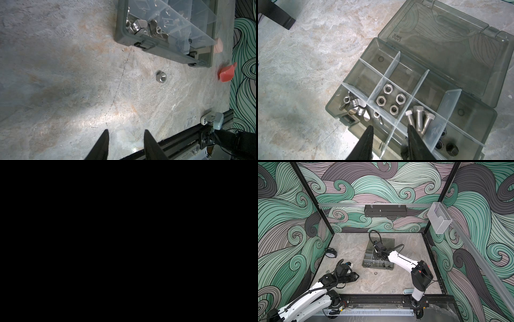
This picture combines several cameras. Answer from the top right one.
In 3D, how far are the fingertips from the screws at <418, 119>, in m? 0.131 m
